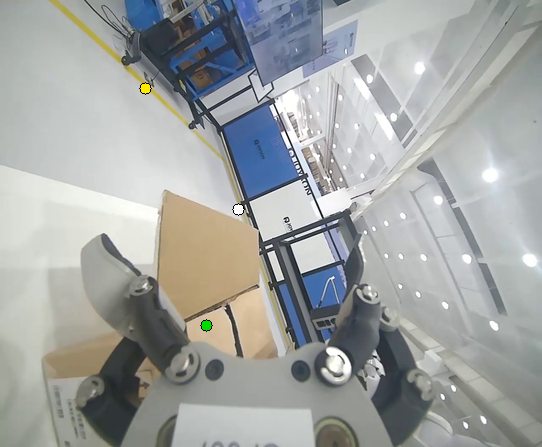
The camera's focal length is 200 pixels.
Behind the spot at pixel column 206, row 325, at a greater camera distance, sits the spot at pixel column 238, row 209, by 2.9m.
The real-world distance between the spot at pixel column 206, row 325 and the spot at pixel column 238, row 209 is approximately 2.9m.
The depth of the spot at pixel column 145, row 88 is 1.8m.
